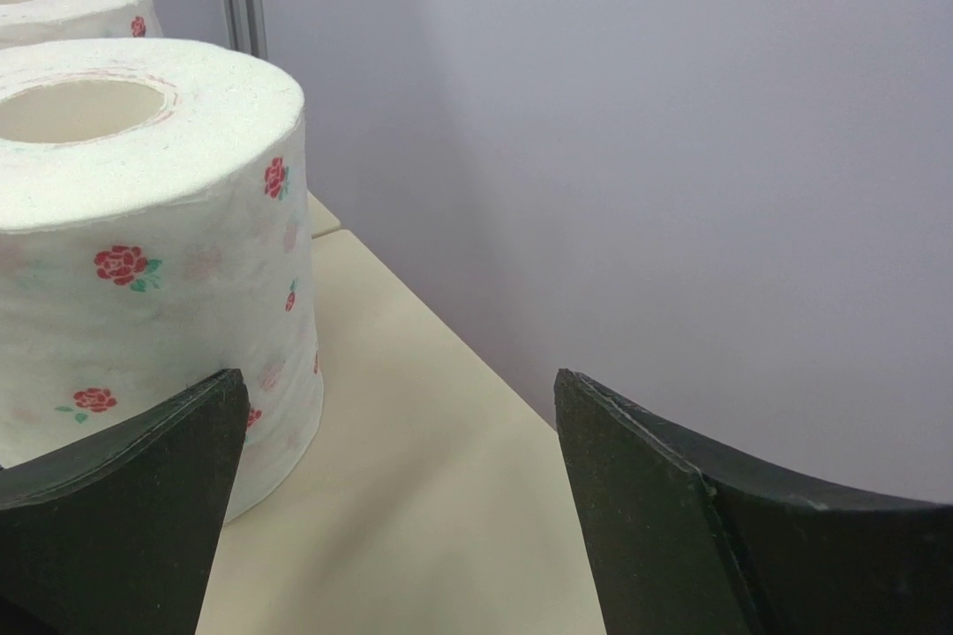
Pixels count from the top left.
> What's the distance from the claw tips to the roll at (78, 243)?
8.1 centimetres.
